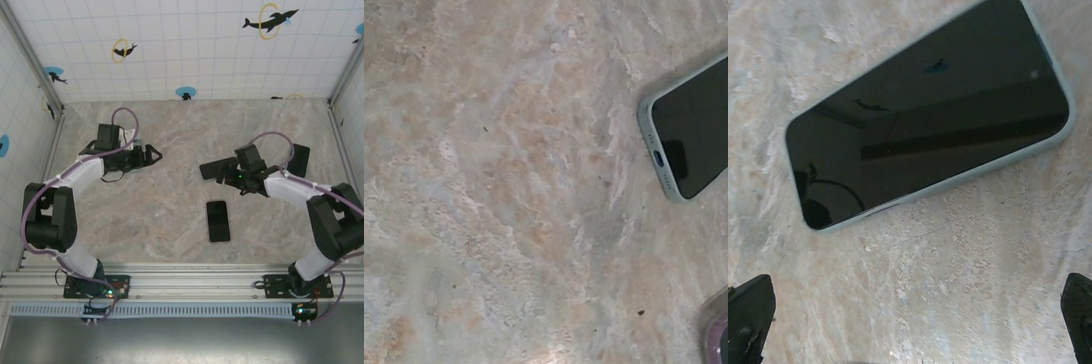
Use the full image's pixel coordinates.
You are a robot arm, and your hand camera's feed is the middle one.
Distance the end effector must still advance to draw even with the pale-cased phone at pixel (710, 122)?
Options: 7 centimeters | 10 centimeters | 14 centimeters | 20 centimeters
20 centimeters
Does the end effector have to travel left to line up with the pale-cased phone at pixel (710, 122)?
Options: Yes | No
No
